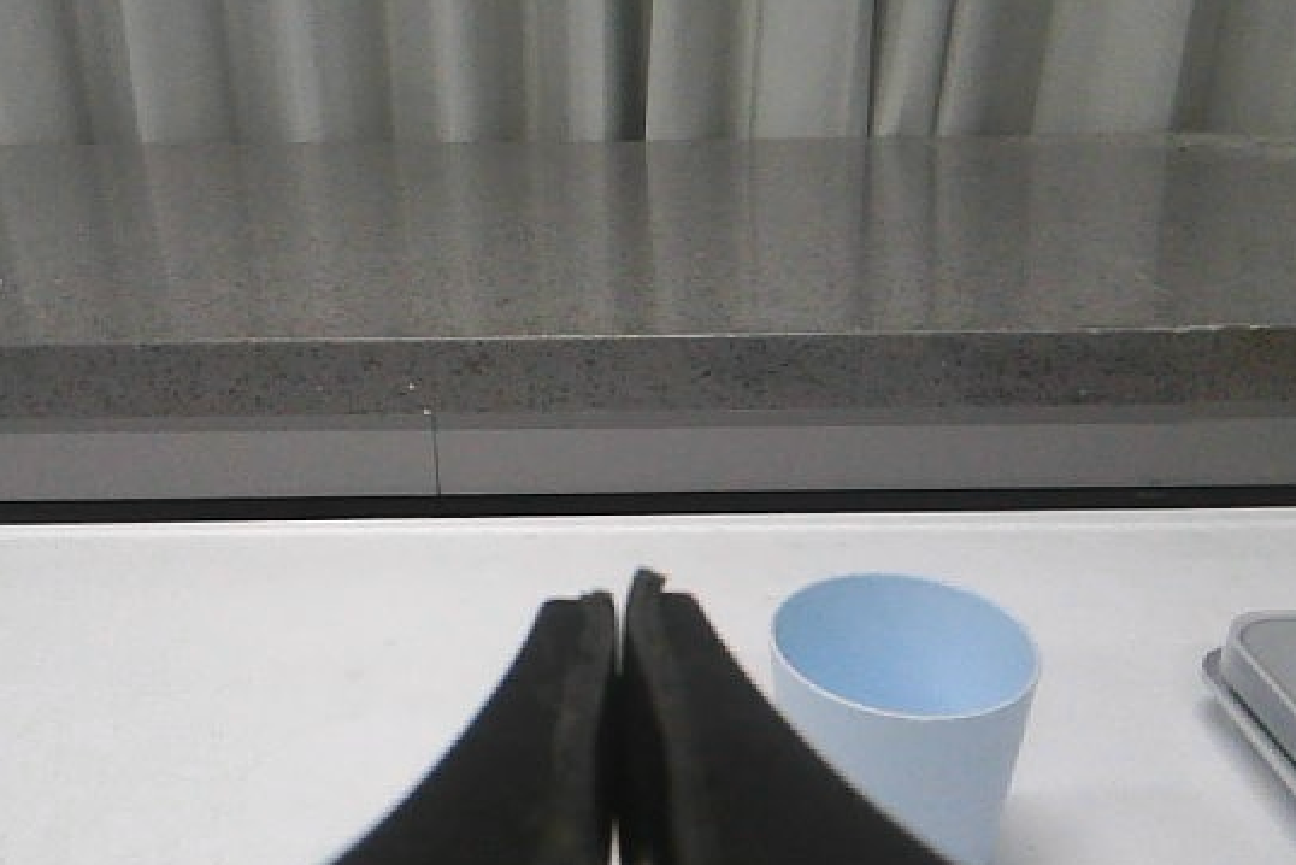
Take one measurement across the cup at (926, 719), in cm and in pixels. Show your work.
Real size ~ 6.8 cm
Opposite edges: (773, 679), (1020, 744)
Size in pixels = sqrt((1020 - 773)**2 + (744 - 679)**2) = 255 px
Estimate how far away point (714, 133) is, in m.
1.172
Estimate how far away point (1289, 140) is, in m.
1.068
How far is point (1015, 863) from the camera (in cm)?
37.0
